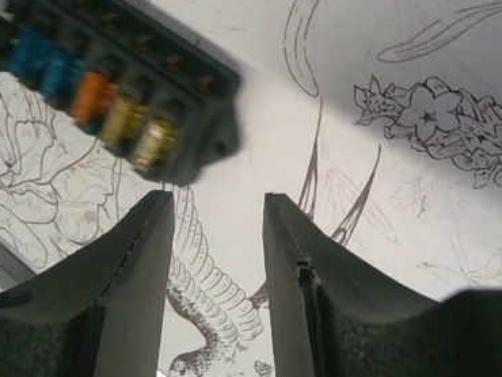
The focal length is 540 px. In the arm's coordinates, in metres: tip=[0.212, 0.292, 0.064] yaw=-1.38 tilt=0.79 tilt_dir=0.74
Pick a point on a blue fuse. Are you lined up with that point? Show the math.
Blue fuse: at (53, 83)
Spot straight below the gripper: (285, 156)
Offset right in the image ≈ -0.085 m
Offset up in the image ≈ 0.027 m
Image right, in the arm's axes = (cos(yaw), sin(yaw)) = (cos(-1.38), sin(-1.38)) = (0.190, -0.982)
Image up, in the arm's axes = (-sin(yaw), cos(yaw)) = (0.982, 0.190)
Move = offset right × image right + offset up × image up = -0.085 × (0.190, -0.982) + 0.027 × (0.982, 0.190) = (0.010, 0.089) m
New position = tip + move = (0.212, 0.292) + (0.010, 0.089) = (0.222, 0.381) m
Distance to move = √(0.010² + 0.089²) = 0.090 m
Lined up (within 0.02 m)? 0.090 ≥ 0.02, so no
